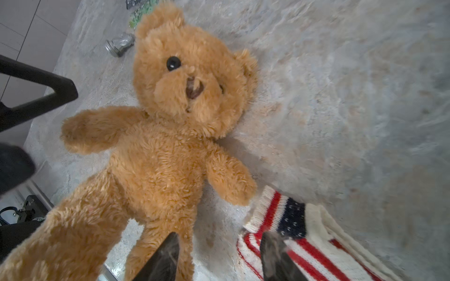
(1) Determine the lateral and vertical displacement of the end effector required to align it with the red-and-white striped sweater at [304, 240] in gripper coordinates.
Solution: The gripper should go 87 mm right and 54 mm down.
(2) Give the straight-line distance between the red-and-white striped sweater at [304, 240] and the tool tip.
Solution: It's 109 mm.
